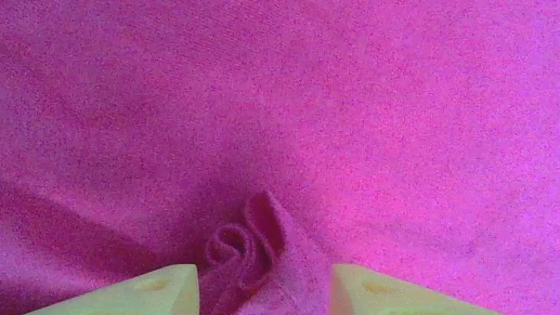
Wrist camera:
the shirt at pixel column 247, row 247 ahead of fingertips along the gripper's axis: 0.017 meters
